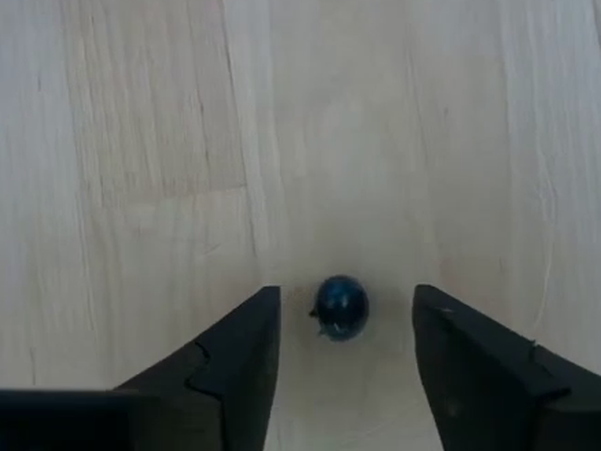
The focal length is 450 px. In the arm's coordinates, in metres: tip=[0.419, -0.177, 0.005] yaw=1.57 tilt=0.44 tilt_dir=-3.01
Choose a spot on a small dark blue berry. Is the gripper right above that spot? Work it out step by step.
Small dark blue berry: at (339, 309)
Where the gripper would land: (337, 307)
Error right in the picture: about 0.000 m
Error up in the picture: about 0.000 m
Picture right, in the arm's axes = (cos(yaw), sin(yaw)) = (cos(1.57), sin(1.57)) = (0.001, 1.000)
Picture up, in the arm's axes = (-sin(yaw), cos(yaw)) = (-1.000, 0.001)
Move = error right * picture right + error up * picture up = 0.000 * (0.001, 1.000) + 0.000 * (-1.000, 0.001) = (0.000, 0.000) m
New position = tip + move = (0.419, -0.177) + (0.000, 0.000) = (0.419, -0.177) m
Length of the move = sqrt(0.000^2 + 0.000^2) = 0.000 m
Lined up (within 0.02 m)? 0.000 < 0.02, so yes
